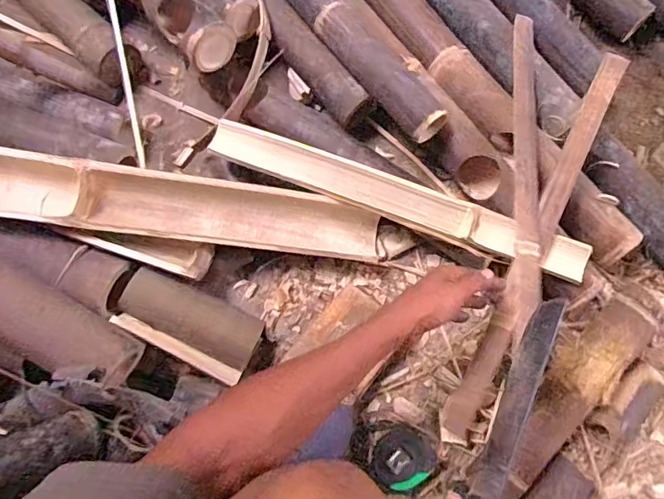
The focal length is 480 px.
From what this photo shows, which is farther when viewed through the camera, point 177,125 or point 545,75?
point 177,125

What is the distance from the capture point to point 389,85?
664mm

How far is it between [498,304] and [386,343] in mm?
218

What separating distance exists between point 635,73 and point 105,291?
3.023ft

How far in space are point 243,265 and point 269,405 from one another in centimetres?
34.3

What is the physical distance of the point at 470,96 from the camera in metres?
0.741

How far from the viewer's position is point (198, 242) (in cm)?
69.5

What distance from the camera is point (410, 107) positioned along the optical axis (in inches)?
26.08

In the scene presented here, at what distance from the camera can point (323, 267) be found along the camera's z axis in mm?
744

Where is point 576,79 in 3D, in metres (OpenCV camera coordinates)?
(0.387, -0.268, 0.721)

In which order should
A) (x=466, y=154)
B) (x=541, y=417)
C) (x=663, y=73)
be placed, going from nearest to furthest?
(x=541, y=417)
(x=466, y=154)
(x=663, y=73)

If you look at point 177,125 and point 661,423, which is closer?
point 661,423

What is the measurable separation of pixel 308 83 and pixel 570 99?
413mm

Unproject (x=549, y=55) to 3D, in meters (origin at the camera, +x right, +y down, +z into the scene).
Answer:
(0.348, -0.310, 0.734)

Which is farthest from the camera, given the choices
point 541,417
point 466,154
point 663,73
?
point 663,73

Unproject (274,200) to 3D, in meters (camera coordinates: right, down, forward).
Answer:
(-0.081, -0.072, 0.723)

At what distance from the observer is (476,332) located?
0.708 metres

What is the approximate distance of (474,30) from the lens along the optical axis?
2.482 feet

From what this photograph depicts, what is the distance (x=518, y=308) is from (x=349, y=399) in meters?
0.258

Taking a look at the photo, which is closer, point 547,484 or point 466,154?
point 547,484

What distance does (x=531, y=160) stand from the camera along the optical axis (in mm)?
663

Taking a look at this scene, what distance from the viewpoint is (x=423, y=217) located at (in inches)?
27.67

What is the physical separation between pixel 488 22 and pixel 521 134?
21.7 cm
